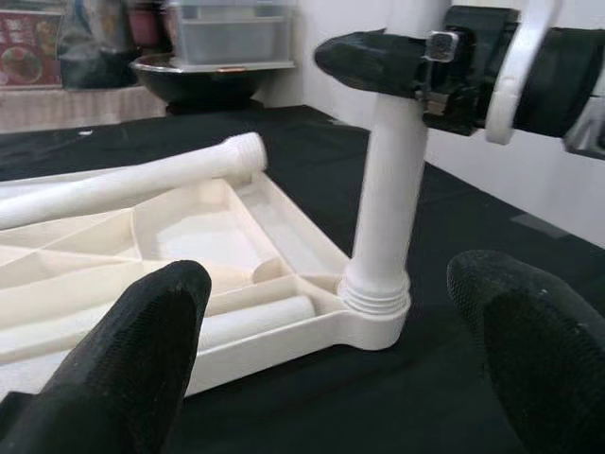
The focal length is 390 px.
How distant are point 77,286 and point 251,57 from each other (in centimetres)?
71.7

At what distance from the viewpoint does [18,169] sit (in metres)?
0.559

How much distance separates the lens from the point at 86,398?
57mm

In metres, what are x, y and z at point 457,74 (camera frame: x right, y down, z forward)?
(0.072, -0.072, 0.186)

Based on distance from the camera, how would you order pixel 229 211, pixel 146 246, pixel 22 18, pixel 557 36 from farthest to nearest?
pixel 22 18 → pixel 229 211 → pixel 146 246 → pixel 557 36

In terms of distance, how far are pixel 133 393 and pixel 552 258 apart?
0.462m

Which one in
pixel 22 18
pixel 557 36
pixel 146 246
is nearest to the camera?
pixel 557 36

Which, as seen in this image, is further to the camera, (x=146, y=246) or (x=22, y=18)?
(x=22, y=18)

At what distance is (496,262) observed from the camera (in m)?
0.084

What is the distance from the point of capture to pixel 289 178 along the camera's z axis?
565mm

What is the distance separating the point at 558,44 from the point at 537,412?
0.167 m

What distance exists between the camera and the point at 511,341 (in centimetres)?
7.6

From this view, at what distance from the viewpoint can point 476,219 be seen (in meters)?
0.489

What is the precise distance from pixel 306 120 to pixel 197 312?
780 mm

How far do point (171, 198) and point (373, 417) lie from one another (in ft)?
1.020

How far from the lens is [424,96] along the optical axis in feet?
0.644

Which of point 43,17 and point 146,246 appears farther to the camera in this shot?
point 43,17

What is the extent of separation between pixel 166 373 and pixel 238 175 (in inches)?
16.44

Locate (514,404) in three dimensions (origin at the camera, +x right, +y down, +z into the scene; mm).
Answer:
(41, 35, 76)

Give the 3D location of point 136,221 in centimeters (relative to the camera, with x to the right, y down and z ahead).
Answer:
(-17.4, -0.4, 39.9)

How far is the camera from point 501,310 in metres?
0.078

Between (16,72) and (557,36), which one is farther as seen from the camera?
(16,72)

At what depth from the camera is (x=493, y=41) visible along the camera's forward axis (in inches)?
7.04
